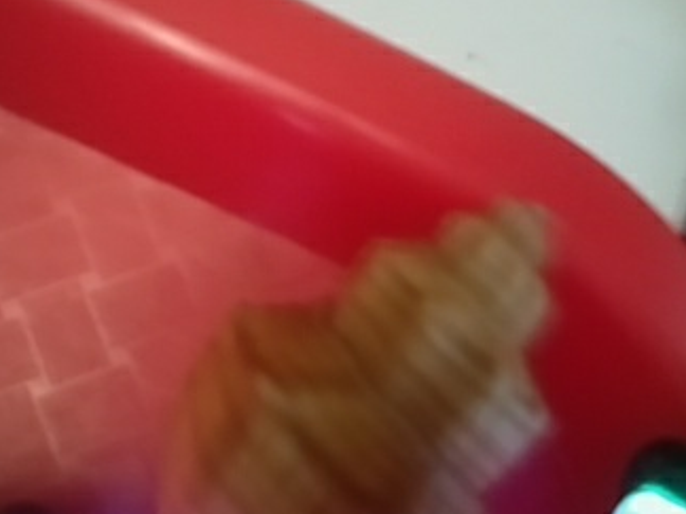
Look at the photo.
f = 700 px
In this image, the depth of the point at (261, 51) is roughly 6.3 cm.
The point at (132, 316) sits 7.5 cm from the camera.
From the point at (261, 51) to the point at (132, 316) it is 3.1 cm.
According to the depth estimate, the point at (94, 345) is 7.4 cm from the camera.
